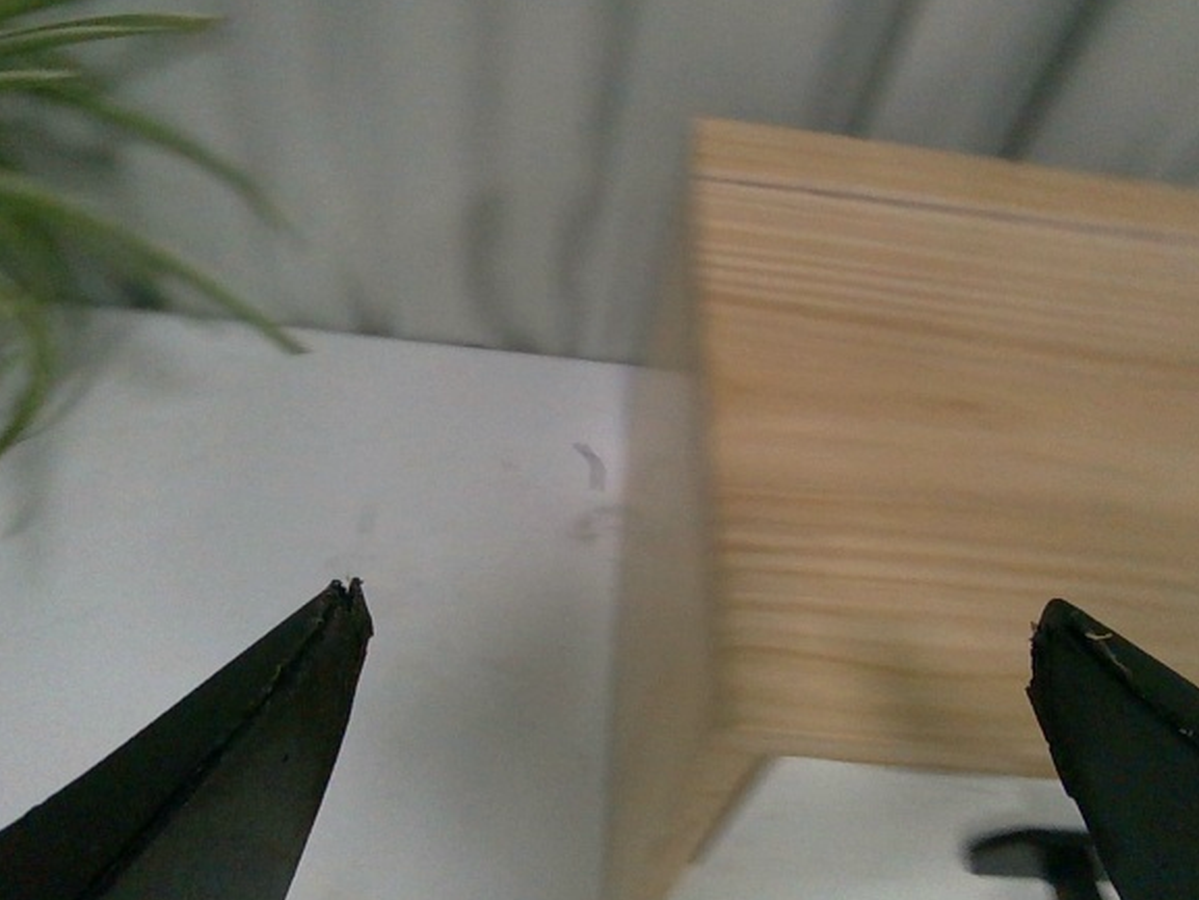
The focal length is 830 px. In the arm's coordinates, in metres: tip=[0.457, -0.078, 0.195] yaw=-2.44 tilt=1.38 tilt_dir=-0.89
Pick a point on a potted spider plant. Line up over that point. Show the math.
Potted spider plant: pixel (38, 73)
Going straight down, the gripper lands at: (611, 813)
Offset right in the picture ≈ -0.261 m
Offset up in the picture ≈ 0.317 m
Picture right, in the arm's axes = (cos(yaw), sin(yaw)) = (cos(-2.44), sin(-2.44)) = (-0.764, -0.645)
Picture up, in the arm's axes = (-sin(yaw), cos(yaw)) = (0.645, -0.764)
Move = offset right × picture right + offset up × picture up = -0.261 × (-0.764, -0.645) + 0.317 × (0.645, -0.764) = (0.404, -0.074) m
New position = tip + move = (0.457, -0.078) + (0.404, -0.074) = (0.861, -0.152) m
Length of the move = √(0.404² + (-0.074)²) = 0.411 m
Already lined up (within 0.02 m)? 0.411 ≥ 0.02, so no
